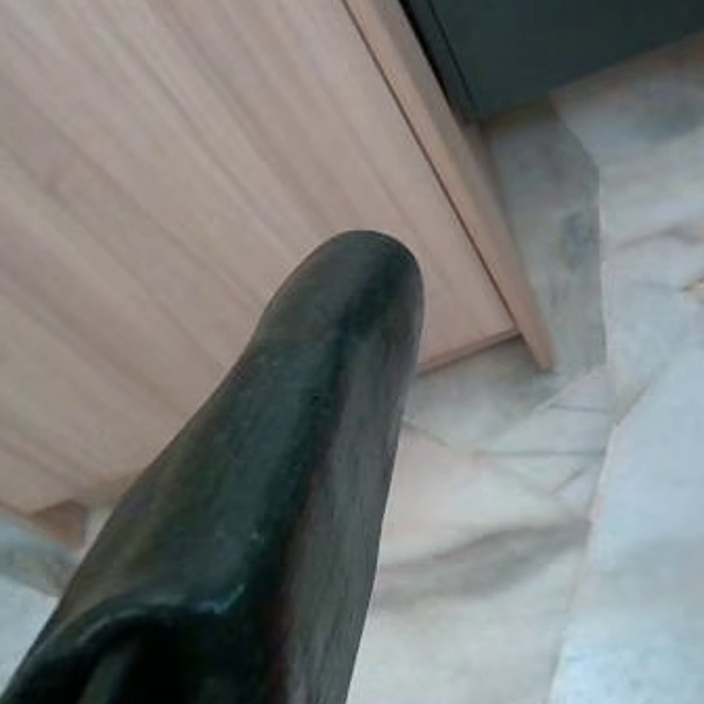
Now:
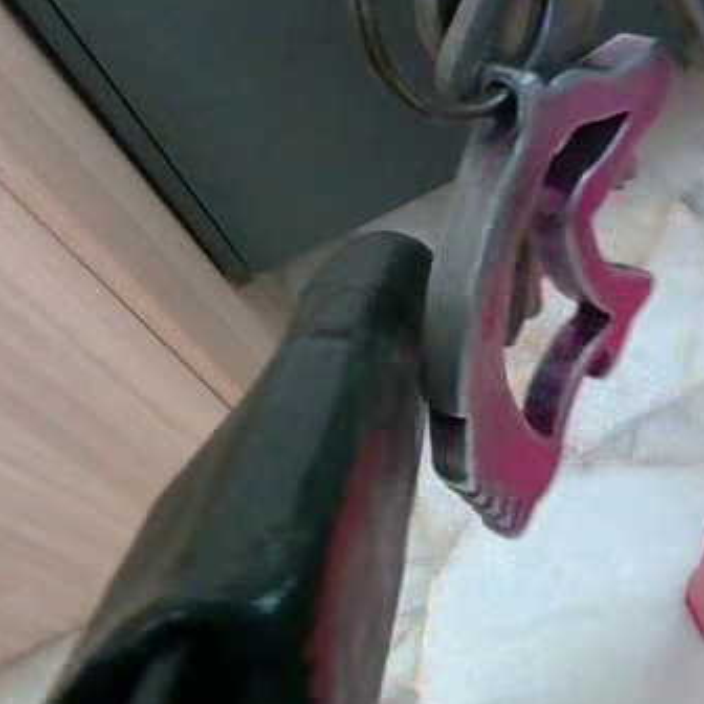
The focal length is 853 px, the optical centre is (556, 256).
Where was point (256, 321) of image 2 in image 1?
[476, 161]
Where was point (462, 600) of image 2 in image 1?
[641, 446]
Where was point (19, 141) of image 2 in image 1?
out of view
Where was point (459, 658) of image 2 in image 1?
[635, 497]
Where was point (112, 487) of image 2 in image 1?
hidden
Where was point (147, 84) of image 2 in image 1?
out of view
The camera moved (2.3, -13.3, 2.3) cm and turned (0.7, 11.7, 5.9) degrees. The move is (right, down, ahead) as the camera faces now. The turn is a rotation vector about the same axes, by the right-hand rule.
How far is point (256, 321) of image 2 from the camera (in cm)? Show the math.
Match in image 1: (476, 161)
Lens distortion: small
Without the rotation = (476, 161) rotated by (-0.7, -11.7, -5.9) degrees = (285, 186)
Shift in y = 186 - 321 = -135 px
Pixels from centre = 186 - 256 = -70 px
Depth = (focal length * move down - pixels from centre * move ahead) / shift = (853 * (-13.3) - (-70) * 2.3) / (-135) = (-11344.9 - (-161)) / (-135) = -11183.9 / (-135) = 82.8 cm
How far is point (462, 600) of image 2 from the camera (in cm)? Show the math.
Match in image 1: (641, 446)
Lens distortion: small
Without the rotation = (641, 446) rotated by (-0.7, -11.7, -5.9) degrees = (486, 456)
Shift in y = 456 - 600 = -144 px
Pixels from centre = 456 - 256 = 200 px
Depth = (focal length * move down - pixels from centre * move ahead) / shift = (853 * (-13.3) - 200 * 2.3) / (-144) = (-11344.9 - 460) / (-144) = -11804.9 / (-144) = 82.0 cm
